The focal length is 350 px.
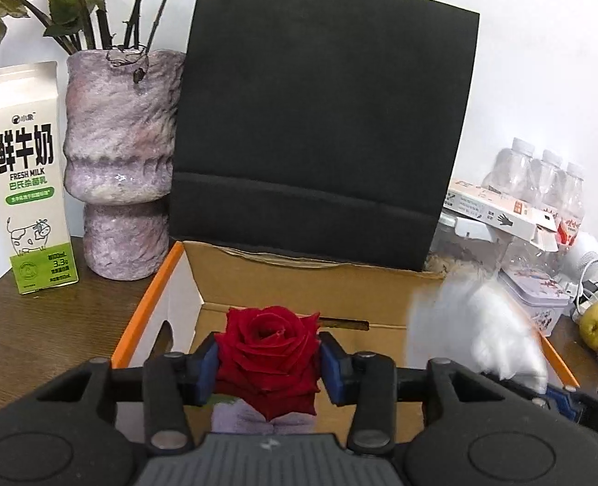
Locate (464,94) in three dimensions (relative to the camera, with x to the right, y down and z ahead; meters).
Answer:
(0.145, -0.129, 0.255)

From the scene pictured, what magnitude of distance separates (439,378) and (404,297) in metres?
0.250

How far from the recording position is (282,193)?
0.992 ft

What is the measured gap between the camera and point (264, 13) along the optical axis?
0.788 ft

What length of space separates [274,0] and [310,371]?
0.905 ft

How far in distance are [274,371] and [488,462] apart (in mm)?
89

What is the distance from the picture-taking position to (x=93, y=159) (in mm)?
261

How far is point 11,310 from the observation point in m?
0.248

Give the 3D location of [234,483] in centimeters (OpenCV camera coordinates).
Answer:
(-1.0, 3.9, 4.6)

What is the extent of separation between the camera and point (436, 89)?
0.258 metres

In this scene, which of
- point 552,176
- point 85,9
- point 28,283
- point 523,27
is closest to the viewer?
point 85,9

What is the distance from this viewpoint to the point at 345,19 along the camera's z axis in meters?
0.242

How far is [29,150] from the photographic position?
0.230 metres

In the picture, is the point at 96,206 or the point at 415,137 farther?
the point at 96,206

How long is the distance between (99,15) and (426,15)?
27.8cm

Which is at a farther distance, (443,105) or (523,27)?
(523,27)

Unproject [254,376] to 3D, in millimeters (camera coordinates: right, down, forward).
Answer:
(-16, 50, 122)

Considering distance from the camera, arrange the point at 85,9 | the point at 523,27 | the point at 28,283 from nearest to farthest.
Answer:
the point at 85,9 → the point at 28,283 → the point at 523,27

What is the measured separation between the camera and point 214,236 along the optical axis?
315 millimetres

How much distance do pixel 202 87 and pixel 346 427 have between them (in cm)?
29.4

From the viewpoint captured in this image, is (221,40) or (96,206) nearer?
(221,40)

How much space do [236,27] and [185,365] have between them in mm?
263

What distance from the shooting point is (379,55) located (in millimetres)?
252
